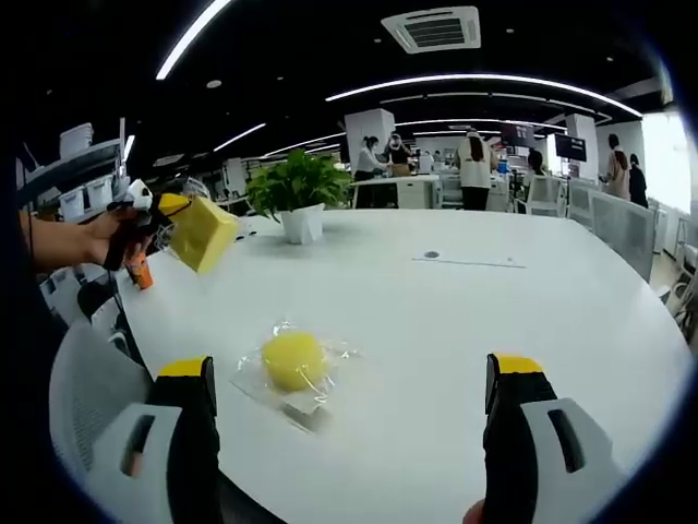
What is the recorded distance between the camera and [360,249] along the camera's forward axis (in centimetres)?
67.8

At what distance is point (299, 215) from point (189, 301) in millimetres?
442

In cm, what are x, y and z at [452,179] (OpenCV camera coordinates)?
(138.9, -107.1, 281.7)

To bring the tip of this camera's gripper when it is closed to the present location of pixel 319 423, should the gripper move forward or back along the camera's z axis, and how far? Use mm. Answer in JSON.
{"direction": "forward", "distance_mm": 74}

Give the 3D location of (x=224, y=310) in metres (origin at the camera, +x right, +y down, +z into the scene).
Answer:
(-0.277, 0.116, 0.438)

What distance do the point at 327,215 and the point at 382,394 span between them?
3.505 ft

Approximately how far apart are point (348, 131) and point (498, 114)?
4.17m

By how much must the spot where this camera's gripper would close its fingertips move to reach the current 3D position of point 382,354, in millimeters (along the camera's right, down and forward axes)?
(31, 76, 164)

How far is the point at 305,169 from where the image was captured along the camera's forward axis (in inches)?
27.44

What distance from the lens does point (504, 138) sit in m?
2.26

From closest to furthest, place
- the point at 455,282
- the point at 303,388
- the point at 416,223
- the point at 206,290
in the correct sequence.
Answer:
1. the point at 303,388
2. the point at 455,282
3. the point at 206,290
4. the point at 416,223

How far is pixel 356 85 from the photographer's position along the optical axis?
3413 millimetres

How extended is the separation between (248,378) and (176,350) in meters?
0.19

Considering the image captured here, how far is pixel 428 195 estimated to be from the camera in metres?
3.06

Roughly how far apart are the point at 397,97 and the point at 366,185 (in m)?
2.63

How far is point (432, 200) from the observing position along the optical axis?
123.92 inches

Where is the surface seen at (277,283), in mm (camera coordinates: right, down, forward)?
(-178, 63, 536)

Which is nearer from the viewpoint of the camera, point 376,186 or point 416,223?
point 416,223

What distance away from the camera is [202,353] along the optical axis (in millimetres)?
313

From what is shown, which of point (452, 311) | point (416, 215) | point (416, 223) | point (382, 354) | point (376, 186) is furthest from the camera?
point (376, 186)

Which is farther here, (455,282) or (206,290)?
(206,290)

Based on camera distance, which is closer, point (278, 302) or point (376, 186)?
point (278, 302)

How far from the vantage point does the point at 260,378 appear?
26.6 cm

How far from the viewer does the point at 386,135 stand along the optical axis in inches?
202.67

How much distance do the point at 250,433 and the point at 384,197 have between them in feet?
12.30

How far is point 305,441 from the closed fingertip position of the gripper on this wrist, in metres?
0.16

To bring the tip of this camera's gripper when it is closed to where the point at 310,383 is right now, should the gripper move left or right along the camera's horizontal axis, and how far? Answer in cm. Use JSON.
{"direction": "left", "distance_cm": 5.9}
